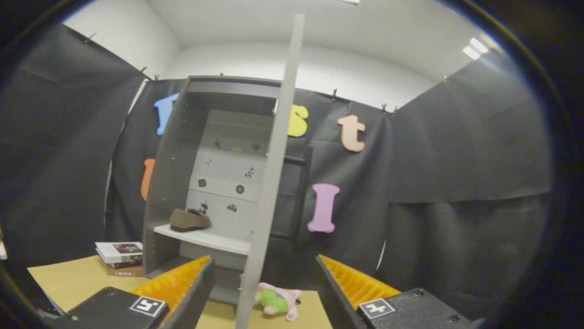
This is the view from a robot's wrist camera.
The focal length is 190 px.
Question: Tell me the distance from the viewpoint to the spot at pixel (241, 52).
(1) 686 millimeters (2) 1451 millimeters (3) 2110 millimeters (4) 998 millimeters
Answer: (2)

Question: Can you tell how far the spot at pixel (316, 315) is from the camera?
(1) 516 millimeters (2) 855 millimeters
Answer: (1)

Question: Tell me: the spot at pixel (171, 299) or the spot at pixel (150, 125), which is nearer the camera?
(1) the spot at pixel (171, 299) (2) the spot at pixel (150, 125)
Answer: (1)

